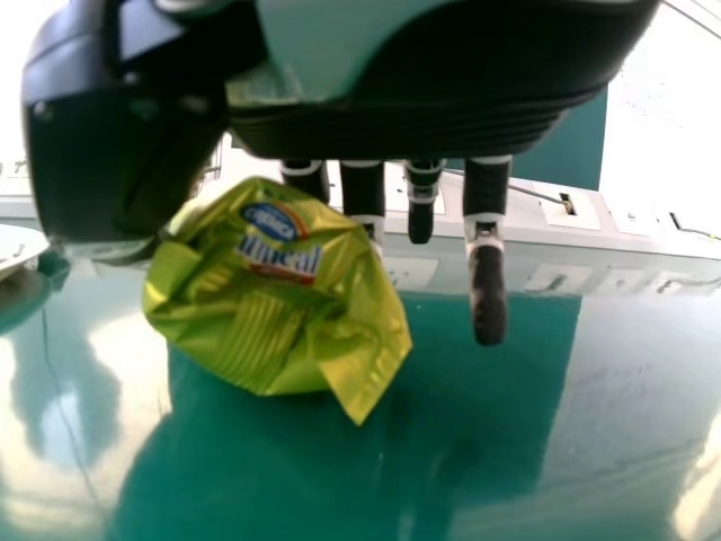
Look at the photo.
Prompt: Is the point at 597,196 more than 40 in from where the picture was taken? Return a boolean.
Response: false

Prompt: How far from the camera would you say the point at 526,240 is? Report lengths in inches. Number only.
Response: 23.3

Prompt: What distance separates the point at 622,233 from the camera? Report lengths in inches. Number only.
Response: 25.3

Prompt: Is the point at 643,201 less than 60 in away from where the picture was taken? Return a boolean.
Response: true

